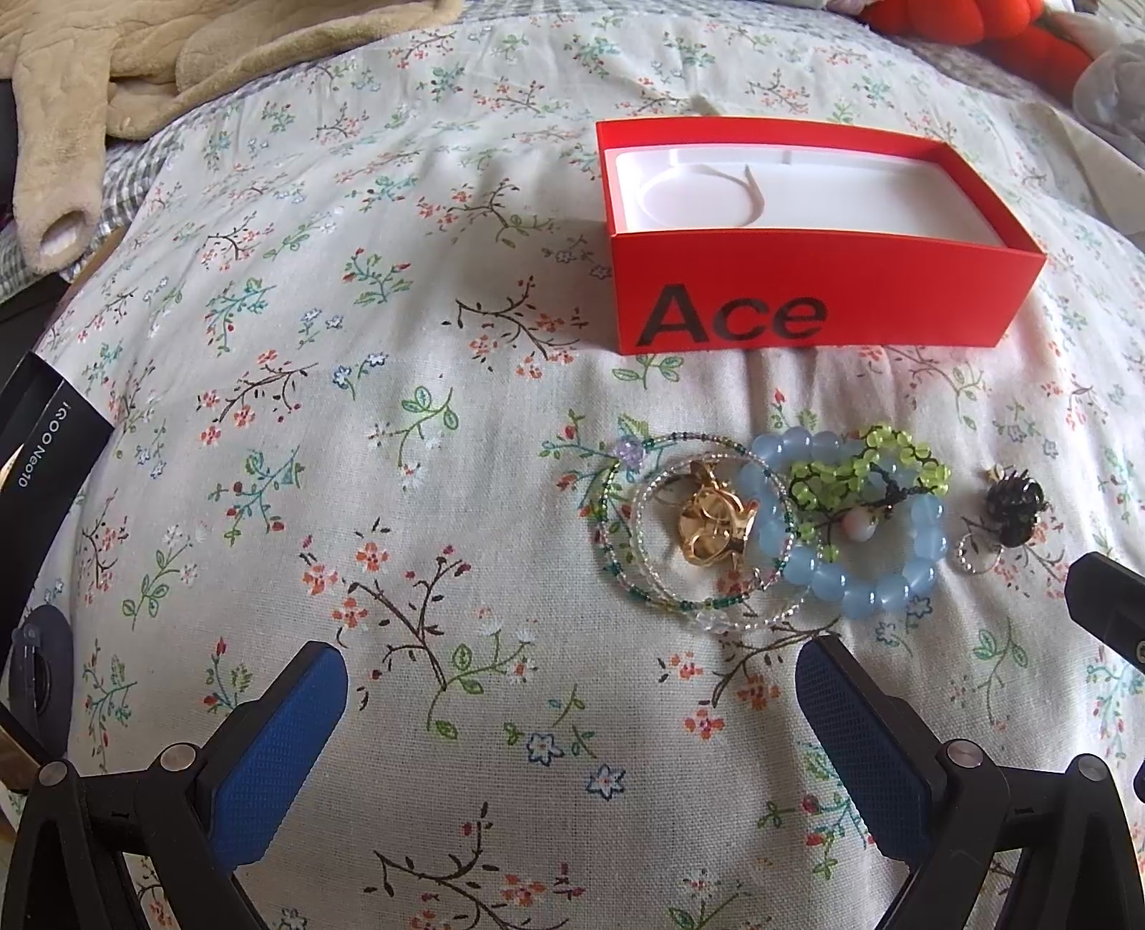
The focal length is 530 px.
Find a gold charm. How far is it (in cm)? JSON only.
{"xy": [717, 521], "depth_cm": 15.8}
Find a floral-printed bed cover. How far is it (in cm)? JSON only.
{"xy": [343, 340], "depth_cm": 20.1}
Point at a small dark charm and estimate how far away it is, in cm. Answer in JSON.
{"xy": [1015, 498], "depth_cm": 13.4}
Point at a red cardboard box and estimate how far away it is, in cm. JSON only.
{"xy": [749, 230], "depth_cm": 14.3}
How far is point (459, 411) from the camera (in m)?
0.185
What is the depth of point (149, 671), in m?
0.136
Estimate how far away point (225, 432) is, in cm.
18.5
